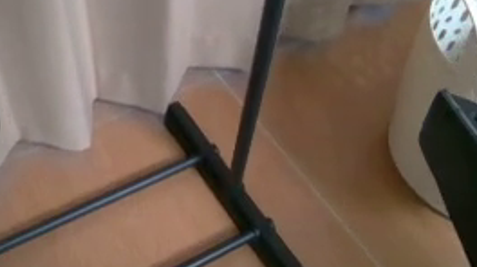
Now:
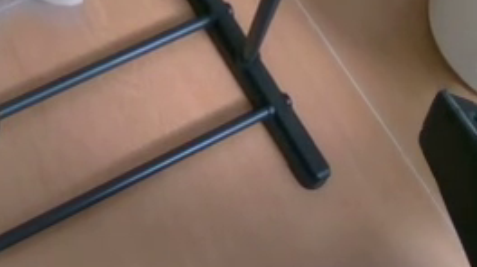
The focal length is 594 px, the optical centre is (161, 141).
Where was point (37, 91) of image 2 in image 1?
[48, 222]
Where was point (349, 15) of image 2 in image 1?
[321, 152]
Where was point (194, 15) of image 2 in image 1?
[185, 155]
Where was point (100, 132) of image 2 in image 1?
[104, 258]
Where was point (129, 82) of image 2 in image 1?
[129, 213]
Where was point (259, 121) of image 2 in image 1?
[246, 243]
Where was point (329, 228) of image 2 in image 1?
out of view
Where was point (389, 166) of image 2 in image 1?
out of view
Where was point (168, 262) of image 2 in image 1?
out of view
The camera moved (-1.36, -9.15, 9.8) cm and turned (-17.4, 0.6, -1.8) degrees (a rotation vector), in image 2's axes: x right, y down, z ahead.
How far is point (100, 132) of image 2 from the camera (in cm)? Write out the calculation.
In image 1: (104, 258)
Lens distortion: small
Without the rotation = (104, 258) rotated by (17.4, -0.6, 1.8) degrees = (98, 74)
Disparity in y = 74 - 132 = -58 px
Pixels from centre = 74 - 141 = -67 px
Depth = (focal length × move down - pixels from centre × move ahead) / disparity = (594 × (-9.15) - (-67) × 9.8) / (-58) = (-5435.1 - (-656.6)) / (-58) = -4778.5 / (-58) = 82.4 cm
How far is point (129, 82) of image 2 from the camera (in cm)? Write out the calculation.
In image 1: (129, 213)
Lens distortion: small
Without the rotation = (129, 213) rotated by (17.4, -0.6, 1.8) degrees = (123, 30)
Disparity in y = 30 - 82 = -52 px
Pixels from centre = 30 - 141 = -111 px
Depth = (focal length × move down - pixels from centre × move ahead) / disparity = (594 × (-9.15) - (-111) × 9.8) / (-52) = (-5435.1 - (-1087.8)) / (-52) = -4347.3 / (-52) = 83.6 cm
